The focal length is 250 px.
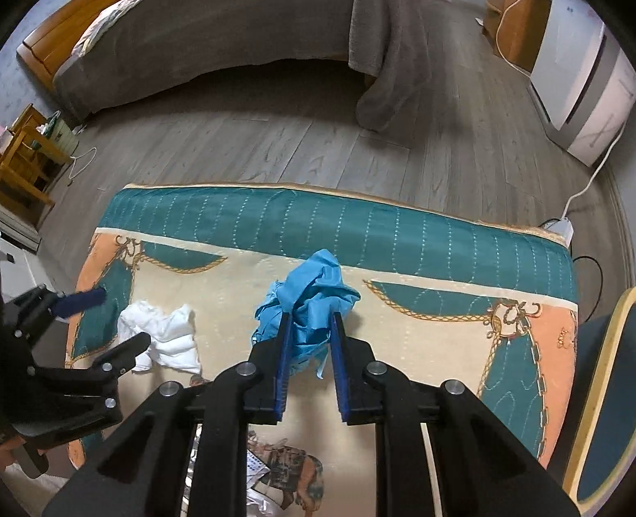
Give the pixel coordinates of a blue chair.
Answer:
(601, 381)

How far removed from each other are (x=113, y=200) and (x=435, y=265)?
13.20 inches

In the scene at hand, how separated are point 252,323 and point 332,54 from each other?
524mm

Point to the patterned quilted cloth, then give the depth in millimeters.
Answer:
[396, 247], 157 millimeters

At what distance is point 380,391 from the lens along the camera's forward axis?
0.220 ft

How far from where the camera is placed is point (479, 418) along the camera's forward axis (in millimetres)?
48

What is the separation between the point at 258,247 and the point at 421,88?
0.71 m

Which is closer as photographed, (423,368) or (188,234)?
(423,368)

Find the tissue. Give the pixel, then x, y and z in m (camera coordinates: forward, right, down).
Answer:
(167, 333), at (0.159, -0.113, 0.056)

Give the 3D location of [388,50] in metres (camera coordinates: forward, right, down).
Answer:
(0.344, 0.137, -0.396)

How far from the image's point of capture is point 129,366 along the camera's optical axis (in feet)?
0.41

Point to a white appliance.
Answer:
(580, 87)

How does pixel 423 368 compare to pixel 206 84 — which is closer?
pixel 423 368

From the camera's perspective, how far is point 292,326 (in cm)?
10.9

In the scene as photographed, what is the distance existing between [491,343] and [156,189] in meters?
0.32

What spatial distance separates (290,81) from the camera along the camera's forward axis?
623 mm

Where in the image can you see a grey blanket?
[389,54]

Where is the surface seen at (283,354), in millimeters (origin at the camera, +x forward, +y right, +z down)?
(83, -12, 33)

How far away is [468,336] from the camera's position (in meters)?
0.14

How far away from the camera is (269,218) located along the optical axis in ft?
0.57

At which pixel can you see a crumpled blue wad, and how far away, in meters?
(314, 288), 0.121 meters

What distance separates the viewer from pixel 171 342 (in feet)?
0.52

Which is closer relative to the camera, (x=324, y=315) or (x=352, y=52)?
(x=324, y=315)
